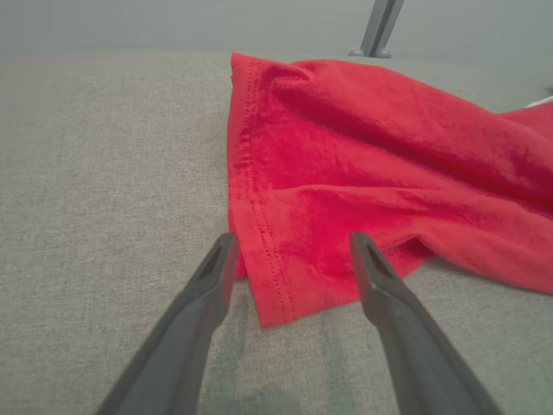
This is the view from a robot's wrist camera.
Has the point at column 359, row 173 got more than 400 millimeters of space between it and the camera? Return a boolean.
False

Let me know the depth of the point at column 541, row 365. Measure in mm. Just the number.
150

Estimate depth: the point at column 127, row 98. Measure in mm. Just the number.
246

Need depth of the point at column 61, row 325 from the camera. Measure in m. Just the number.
0.144

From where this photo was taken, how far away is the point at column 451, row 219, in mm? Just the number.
166

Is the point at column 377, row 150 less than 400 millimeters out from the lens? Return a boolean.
True

